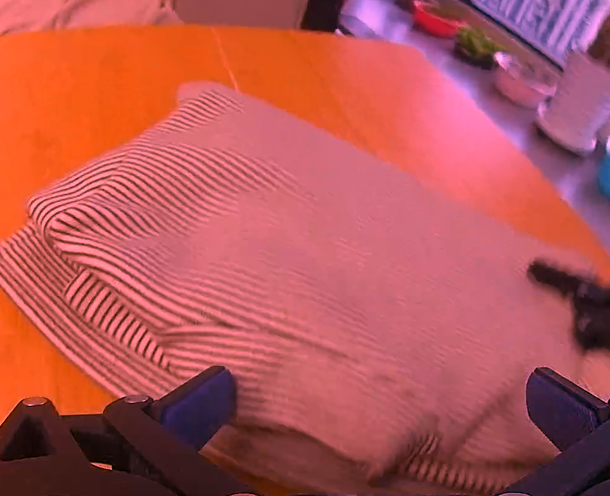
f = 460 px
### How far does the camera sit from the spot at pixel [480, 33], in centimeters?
225.9

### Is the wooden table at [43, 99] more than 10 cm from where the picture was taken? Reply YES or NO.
YES.

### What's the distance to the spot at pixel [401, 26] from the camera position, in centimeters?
239.2

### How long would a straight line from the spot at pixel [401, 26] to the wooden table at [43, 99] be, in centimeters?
249.1

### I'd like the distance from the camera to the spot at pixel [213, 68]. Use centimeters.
38.7

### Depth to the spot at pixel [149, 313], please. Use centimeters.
15.4

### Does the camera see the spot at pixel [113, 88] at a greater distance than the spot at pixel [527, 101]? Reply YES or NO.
NO.

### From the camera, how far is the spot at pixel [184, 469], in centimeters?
7.1

